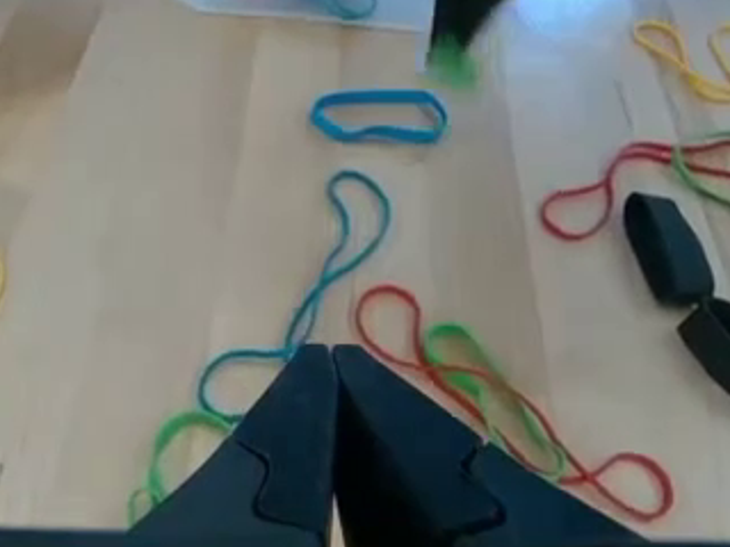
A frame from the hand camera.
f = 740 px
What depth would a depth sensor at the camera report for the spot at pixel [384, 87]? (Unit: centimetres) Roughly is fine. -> ~41 centimetres.
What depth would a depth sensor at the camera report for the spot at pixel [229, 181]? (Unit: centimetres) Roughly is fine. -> ~35 centimetres.
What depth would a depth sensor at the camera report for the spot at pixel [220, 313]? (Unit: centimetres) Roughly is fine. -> ~31 centimetres.
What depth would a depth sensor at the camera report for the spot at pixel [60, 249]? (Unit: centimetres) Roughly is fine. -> ~31 centimetres.
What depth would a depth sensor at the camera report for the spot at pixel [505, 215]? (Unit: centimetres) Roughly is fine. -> ~37 centimetres.
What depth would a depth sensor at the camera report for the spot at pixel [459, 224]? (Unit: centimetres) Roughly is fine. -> ~36 centimetres.
